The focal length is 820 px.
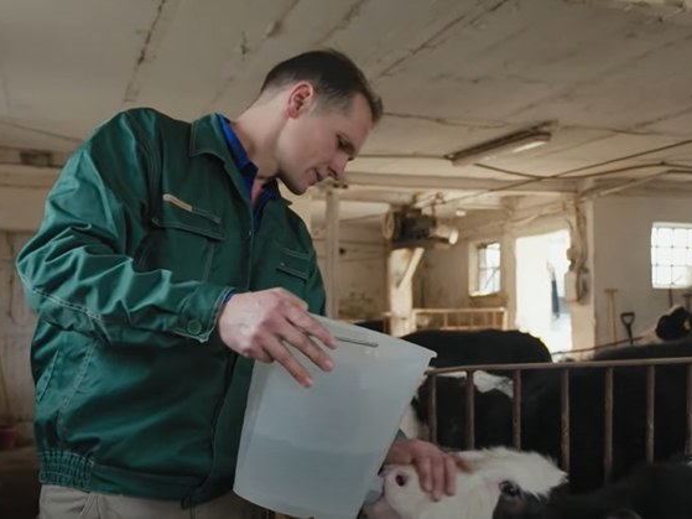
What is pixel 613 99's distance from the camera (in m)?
5.40

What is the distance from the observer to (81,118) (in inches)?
240

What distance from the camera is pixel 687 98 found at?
17.7ft

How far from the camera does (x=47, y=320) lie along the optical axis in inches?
48.4

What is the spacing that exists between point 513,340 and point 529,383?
5.57 feet

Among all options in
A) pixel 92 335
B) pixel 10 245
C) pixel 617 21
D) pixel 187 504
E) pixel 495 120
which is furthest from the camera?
pixel 10 245

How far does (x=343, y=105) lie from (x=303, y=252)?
33cm

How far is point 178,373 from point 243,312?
1.25ft

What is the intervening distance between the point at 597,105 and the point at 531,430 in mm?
2909

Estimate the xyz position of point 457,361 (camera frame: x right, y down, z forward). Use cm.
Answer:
(73, 67, 533)

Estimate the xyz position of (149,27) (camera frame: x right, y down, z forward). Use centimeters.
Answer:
(-94, -111, 397)

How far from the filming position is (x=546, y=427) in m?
3.44

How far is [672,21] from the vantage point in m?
3.30

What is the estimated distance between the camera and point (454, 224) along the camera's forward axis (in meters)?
12.1

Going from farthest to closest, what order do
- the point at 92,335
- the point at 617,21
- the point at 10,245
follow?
the point at 10,245 > the point at 617,21 > the point at 92,335

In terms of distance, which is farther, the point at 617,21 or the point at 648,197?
the point at 648,197

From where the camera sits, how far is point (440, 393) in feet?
14.1

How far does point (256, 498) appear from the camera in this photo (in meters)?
1.36

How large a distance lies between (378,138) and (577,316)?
3.85 metres

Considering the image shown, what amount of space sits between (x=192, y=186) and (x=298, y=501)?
1.92ft

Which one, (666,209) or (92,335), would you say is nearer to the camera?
(92,335)

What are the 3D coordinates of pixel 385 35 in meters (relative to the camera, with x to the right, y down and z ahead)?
(0.20, -1.12, 4.07)

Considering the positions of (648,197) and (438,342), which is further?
(648,197)
